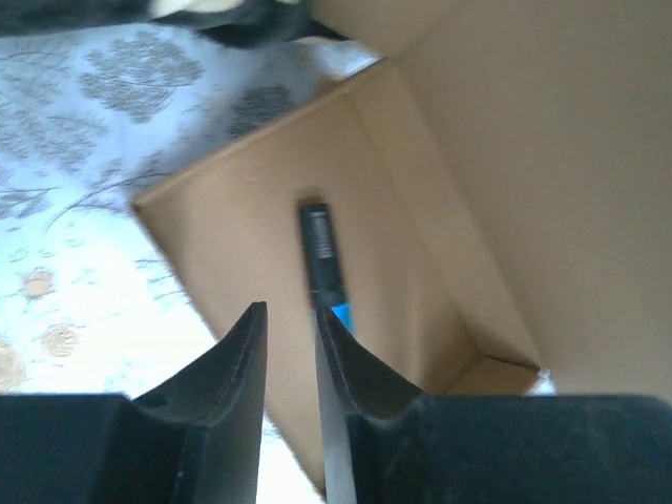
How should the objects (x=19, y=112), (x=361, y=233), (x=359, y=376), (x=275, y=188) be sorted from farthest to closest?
(x=361, y=233) > (x=275, y=188) > (x=19, y=112) > (x=359, y=376)

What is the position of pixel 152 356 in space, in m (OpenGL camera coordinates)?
(-0.119, -0.068, -0.283)

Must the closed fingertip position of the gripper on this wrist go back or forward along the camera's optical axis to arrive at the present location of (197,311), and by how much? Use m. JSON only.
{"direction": "forward", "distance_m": 0.148}

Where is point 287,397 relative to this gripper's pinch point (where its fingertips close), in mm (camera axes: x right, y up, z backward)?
(-22, -85, -175)

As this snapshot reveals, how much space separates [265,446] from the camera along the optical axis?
0.32 meters

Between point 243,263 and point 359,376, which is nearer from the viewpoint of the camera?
point 359,376

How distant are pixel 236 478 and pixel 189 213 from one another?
23.9 centimetres

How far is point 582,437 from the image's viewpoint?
0.110 feet

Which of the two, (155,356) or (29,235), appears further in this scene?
(155,356)

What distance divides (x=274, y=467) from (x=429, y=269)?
196 mm

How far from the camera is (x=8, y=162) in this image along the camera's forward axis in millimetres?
247

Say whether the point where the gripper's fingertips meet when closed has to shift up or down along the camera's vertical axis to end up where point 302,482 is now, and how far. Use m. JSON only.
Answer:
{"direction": "down", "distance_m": 0.150}

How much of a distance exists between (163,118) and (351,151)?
0.14m

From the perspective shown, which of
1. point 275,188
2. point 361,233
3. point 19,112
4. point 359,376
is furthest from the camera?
point 361,233

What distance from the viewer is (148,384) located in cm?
28.2

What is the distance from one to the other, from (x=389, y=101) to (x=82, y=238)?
21.9 centimetres

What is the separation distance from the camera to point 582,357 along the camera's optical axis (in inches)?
11.56

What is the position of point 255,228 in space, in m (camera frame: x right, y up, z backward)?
(-0.057, 0.016, -0.314)

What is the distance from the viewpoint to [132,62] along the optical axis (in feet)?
0.91

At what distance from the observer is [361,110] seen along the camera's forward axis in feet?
1.12

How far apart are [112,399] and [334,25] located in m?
0.26

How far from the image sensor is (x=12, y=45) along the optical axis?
0.813 feet

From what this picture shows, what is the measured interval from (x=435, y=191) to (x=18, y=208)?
26.9 cm

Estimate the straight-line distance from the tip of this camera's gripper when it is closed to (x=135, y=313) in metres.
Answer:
0.17

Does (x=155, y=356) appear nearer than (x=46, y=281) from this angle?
No

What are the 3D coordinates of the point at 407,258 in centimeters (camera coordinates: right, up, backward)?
(5.7, -0.6, -37.1)

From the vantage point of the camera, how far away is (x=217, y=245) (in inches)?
11.88
